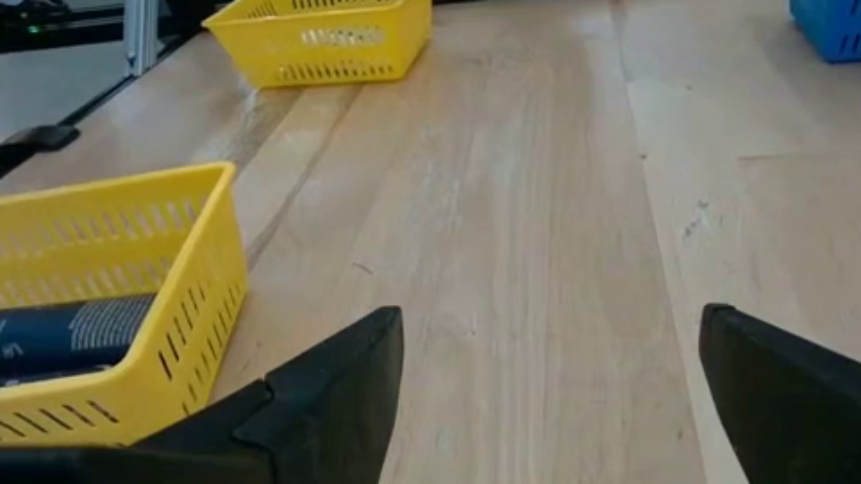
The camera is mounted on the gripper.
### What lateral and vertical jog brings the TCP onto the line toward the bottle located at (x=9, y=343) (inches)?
left: 7.5 in, down: 2.2 in

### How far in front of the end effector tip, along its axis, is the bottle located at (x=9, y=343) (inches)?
around 3.4 in

